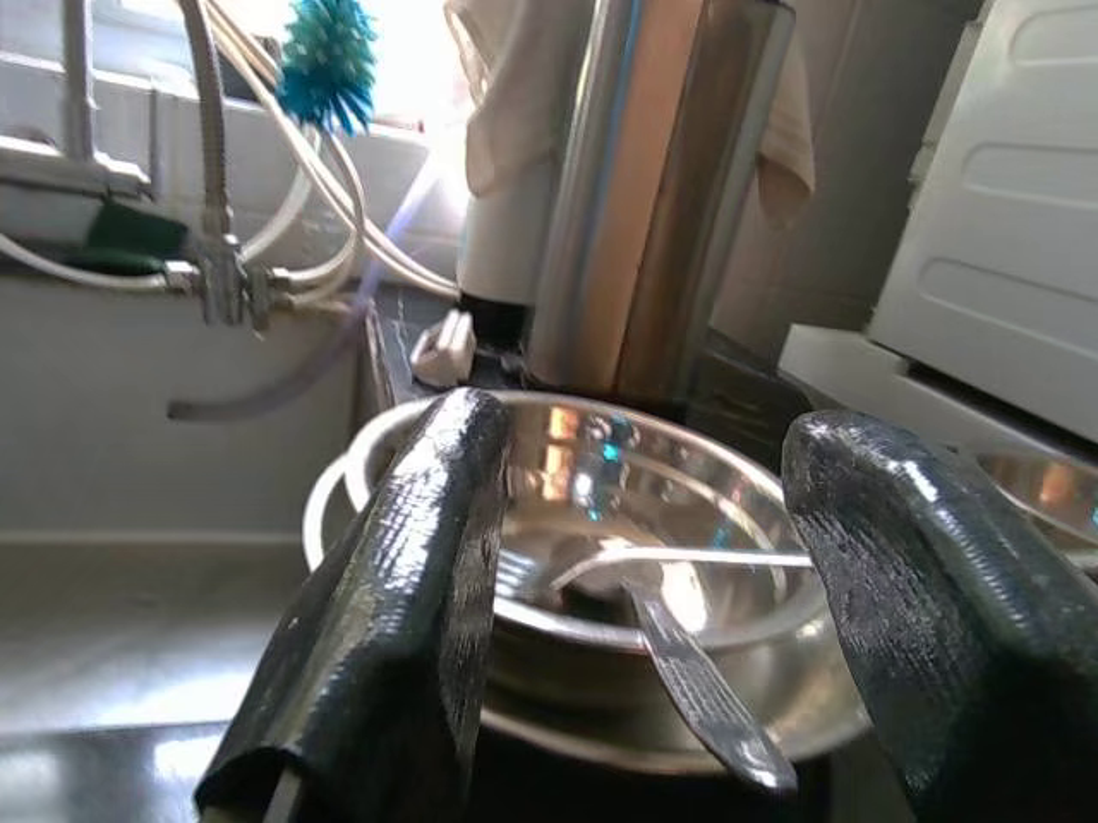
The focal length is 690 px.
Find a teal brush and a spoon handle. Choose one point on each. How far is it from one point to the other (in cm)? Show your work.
Teal brush: at (326, 86), depth ≈ 41.3 cm
Spoon handle: at (714, 712), depth ≈ 14.2 cm
Gap in the image plane ≈ 30.7 cm
Depth gap = 41.3 - 14.2 = 27.1 cm
Straight-line distance = √(gap in the image plane² + depth gap²) = √(30.7² + 27.1²) = 40.9 cm
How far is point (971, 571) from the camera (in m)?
0.06
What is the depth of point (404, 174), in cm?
57.4
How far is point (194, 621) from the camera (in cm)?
52.7
